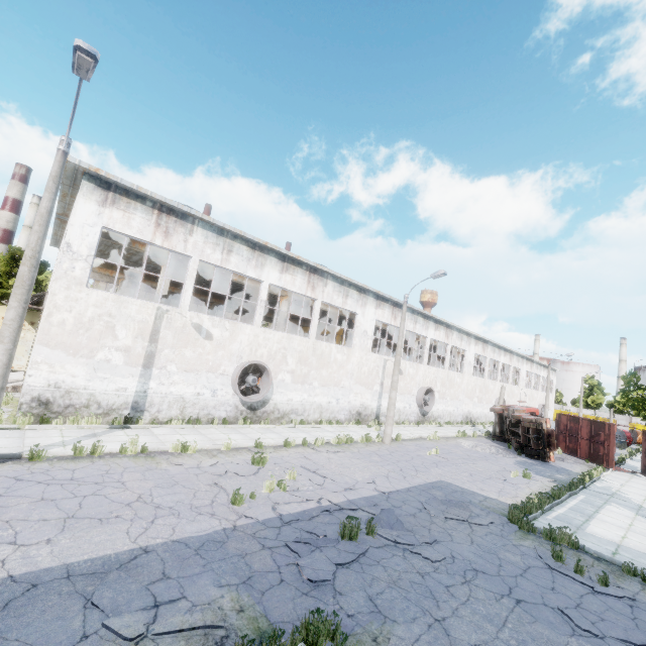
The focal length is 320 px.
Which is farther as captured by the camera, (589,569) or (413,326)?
(413,326)

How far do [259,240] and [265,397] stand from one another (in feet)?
28.9

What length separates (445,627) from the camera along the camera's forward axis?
532 cm

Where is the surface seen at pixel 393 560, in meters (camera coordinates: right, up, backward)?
(1.52, -5.15, -6.99)

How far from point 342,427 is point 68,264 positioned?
1720cm

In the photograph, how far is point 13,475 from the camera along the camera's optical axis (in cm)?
794

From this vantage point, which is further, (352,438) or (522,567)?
(352,438)

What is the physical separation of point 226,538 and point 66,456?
6.27 meters

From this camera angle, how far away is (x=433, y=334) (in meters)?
30.7

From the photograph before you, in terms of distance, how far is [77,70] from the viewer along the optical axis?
779cm

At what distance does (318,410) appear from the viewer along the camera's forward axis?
2120 cm

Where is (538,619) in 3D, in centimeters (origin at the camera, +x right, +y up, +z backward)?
(393, -540, -589)

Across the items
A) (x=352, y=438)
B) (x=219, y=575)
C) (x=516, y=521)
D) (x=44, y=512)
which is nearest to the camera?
(x=219, y=575)

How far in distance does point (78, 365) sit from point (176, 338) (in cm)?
382

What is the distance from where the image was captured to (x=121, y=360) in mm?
13797

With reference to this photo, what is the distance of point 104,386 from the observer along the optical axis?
1341 cm

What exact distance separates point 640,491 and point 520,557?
15.8 meters

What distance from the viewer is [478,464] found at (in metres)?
17.4

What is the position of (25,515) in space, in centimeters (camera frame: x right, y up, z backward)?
(-594, -384, -645)

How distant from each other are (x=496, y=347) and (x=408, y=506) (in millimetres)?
36188

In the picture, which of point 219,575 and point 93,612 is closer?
point 93,612

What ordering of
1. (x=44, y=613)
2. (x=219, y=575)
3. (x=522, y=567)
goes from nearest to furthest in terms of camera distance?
(x=44, y=613) → (x=219, y=575) → (x=522, y=567)

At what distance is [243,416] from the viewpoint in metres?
17.6
